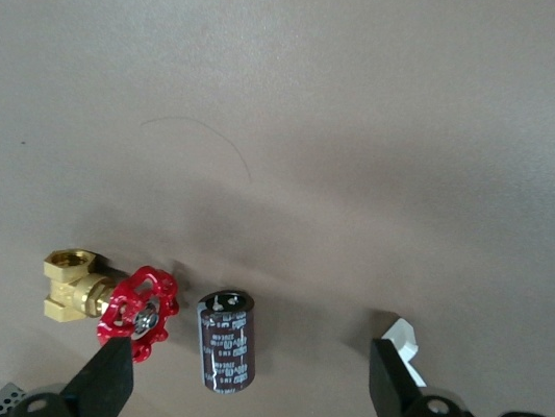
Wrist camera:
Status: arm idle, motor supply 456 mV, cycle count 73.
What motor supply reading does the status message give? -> The motor supply reading is 456 mV.
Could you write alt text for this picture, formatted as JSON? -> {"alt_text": "A brass valve with a red handle and a dark cylinder with white printing on a plain pale surface, with black gripper fingers at the bottom edge."}
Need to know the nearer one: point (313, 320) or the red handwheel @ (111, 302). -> The red handwheel @ (111, 302).
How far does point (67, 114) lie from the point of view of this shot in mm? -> Approximately 216 millimeters.
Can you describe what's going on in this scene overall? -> A brass valve with a red wheel handle sits beside a dark cylinder covered in white printed text on a plain, pale surface. Black gripper fingers reach in from the bottom edge, and a small white object is next to the right one. Most of the surface is empty, with soft shadows and a faint curved line.
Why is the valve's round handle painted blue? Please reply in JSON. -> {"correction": "The valve's round handle is red, not blue.", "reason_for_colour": "The photo doesn't show why that colour was chosen."}
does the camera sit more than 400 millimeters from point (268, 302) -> No.
